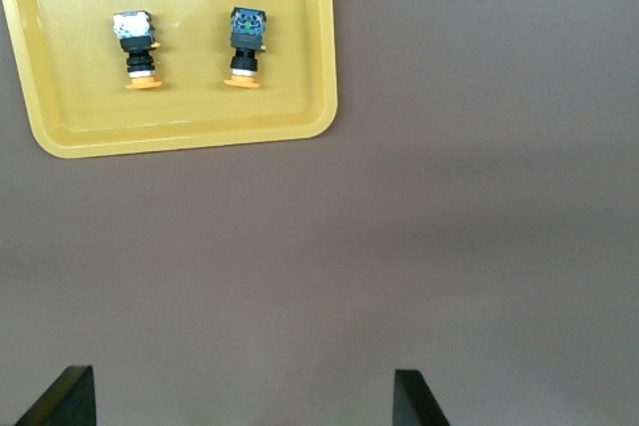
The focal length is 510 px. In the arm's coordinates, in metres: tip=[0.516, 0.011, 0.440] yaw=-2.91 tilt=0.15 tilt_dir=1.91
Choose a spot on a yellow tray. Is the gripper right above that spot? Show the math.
Yellow tray: at (182, 136)
Spot straight below the gripper: (263, 145)
Error right in the image ~ -0.089 m
Error up in the image ~ 0.016 m
Image right, in the arm's axes = (cos(yaw), sin(yaw)) = (cos(-2.91), sin(-2.91)) = (-0.973, -0.230)
Image up, in the arm's axes = (-sin(yaw), cos(yaw)) = (0.230, -0.973)
Move = error right * image right + error up * image up = -0.089 * (-0.973, -0.230) + 0.016 * (0.230, -0.973) = (0.090, 0.005) m
Target = tip + move = (0.516, 0.011) + (0.090, 0.005) = (0.606, 0.016) m
Distance to move = sqrt(0.090**2 + 0.005**2) = 0.090 m
Lined up (within 0.02 m)? 0.090 >= 0.02, so no
